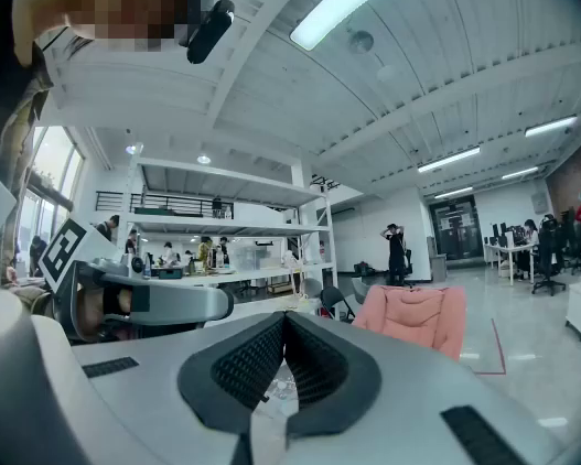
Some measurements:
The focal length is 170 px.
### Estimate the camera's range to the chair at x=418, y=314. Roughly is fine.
The estimated depth of the chair at x=418, y=314 from the camera is 0.8 meters.

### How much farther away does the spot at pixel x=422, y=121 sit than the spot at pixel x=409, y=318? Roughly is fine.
Relative to the spot at pixel x=409, y=318, the spot at pixel x=422, y=121 is further back by 1.0 meters.

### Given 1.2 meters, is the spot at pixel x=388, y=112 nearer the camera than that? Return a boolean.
False

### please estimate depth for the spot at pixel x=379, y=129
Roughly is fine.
Measured from the camera, the spot at pixel x=379, y=129 is 2.0 meters away.

